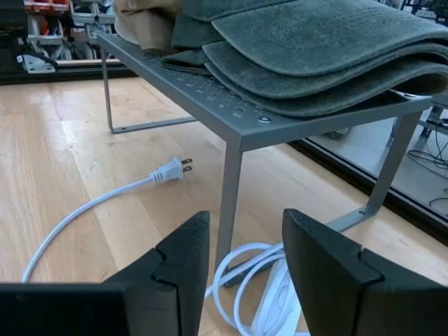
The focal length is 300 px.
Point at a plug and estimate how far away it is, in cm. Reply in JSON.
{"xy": [170, 172], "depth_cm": 35.5}
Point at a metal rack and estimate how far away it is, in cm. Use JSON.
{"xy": [253, 129], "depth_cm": 18.0}
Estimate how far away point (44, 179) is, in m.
0.344
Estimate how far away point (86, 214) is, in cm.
30.2
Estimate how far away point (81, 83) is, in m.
0.652
